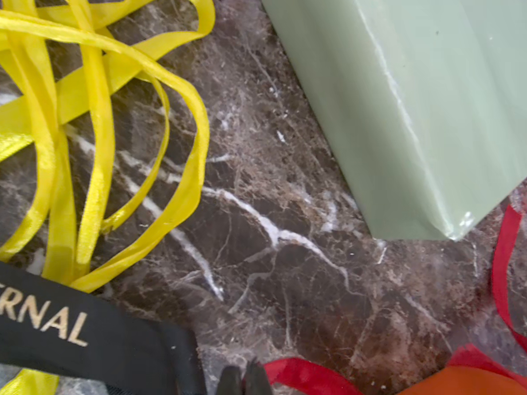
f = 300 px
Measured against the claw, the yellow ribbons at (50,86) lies left.
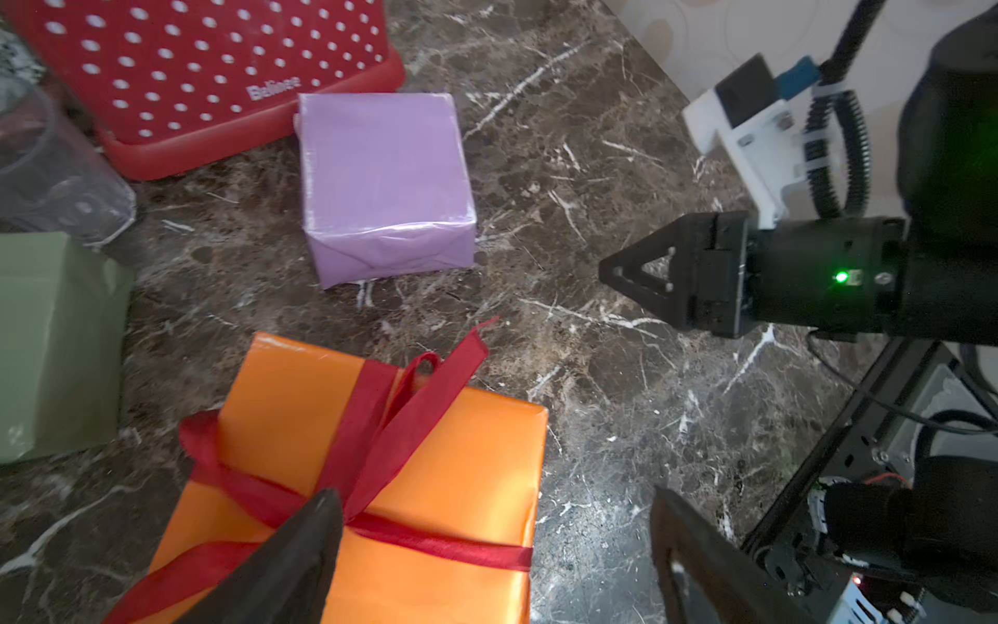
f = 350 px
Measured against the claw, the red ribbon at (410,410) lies left.
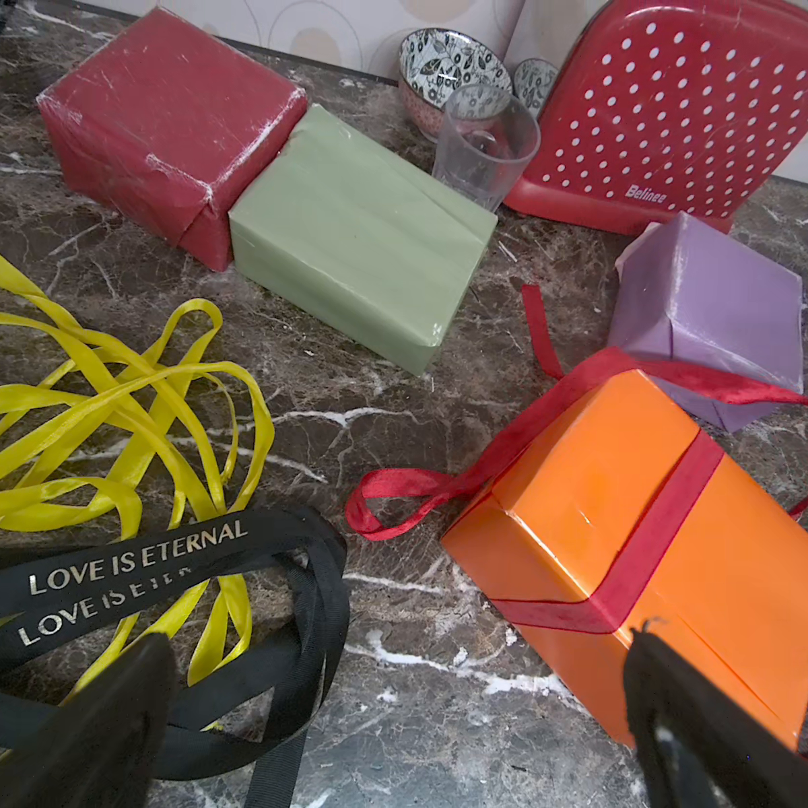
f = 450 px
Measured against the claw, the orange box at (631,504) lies right.
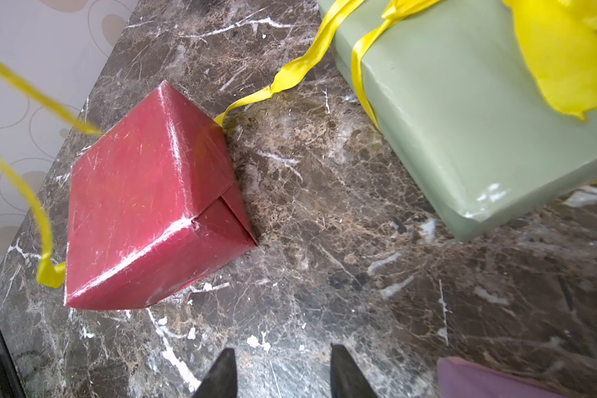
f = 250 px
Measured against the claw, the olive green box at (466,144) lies right.
